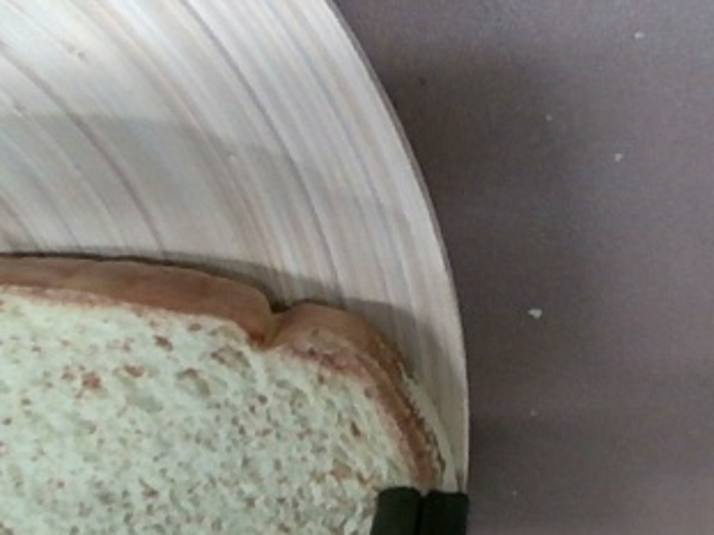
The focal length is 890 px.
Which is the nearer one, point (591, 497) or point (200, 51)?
point (200, 51)

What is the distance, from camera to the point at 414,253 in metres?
0.166

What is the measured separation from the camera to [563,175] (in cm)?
18.7

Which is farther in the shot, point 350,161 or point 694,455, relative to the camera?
point 694,455

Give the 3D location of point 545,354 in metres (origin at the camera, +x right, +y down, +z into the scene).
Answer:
(0.043, 0.020, 0.200)

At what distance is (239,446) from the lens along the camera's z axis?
0.172 meters

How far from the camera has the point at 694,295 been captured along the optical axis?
0.190 metres

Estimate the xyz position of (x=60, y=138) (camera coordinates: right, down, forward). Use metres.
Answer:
(-0.057, -0.025, 0.181)

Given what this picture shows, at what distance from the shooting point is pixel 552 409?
20.4cm

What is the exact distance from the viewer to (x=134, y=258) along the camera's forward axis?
188 mm

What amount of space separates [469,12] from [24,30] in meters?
0.086

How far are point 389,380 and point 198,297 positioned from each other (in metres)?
0.039

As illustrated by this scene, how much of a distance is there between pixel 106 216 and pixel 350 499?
0.074m

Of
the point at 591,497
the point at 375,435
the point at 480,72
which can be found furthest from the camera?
the point at 591,497

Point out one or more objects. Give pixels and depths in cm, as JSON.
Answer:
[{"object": "bread", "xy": [40, 490], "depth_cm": 18.6}]

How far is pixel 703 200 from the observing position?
0.600ft

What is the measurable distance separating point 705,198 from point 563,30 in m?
0.047

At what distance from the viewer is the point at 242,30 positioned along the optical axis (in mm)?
160
